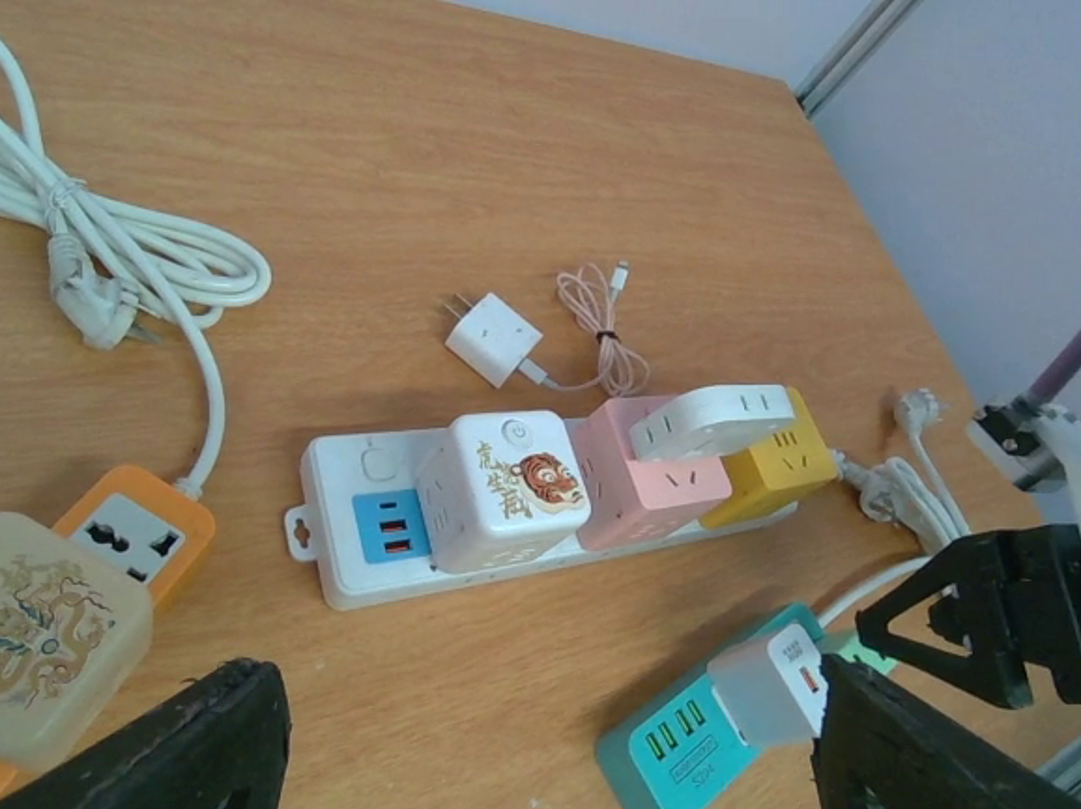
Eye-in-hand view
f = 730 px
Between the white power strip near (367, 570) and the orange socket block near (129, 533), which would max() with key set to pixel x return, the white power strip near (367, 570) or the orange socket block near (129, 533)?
The white power strip.
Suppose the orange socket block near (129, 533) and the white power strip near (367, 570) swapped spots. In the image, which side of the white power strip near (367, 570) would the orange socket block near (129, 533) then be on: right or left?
Right.
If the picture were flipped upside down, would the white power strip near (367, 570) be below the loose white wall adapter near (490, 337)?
No.
